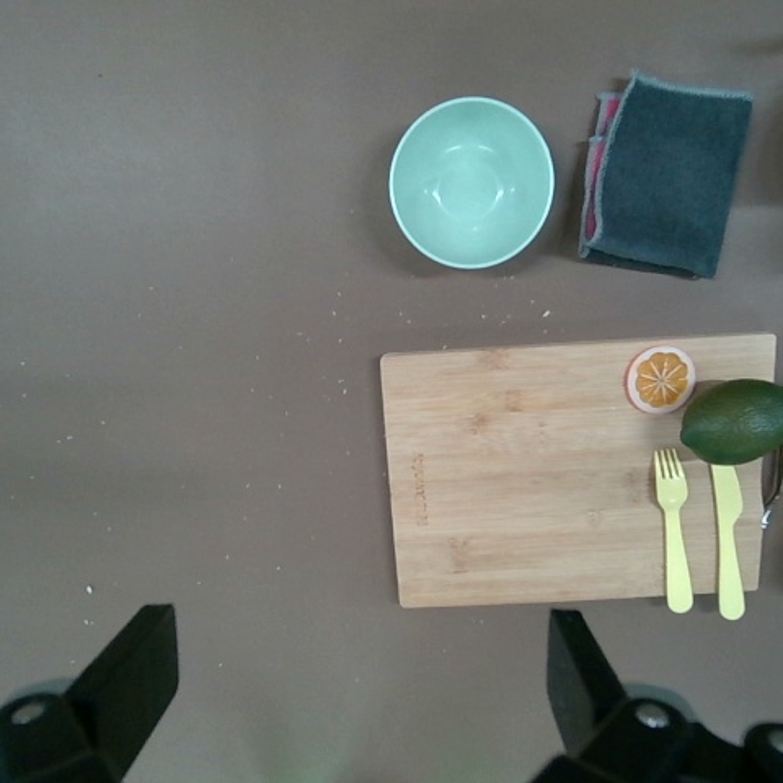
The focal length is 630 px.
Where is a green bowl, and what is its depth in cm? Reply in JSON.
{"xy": [473, 175], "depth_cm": 49.4}
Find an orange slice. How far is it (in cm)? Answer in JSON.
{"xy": [661, 374], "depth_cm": 52.1}
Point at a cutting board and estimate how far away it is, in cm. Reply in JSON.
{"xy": [521, 447], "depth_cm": 54.5}
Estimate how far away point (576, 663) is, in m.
0.122
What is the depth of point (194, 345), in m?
0.549
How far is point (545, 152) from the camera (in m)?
0.450
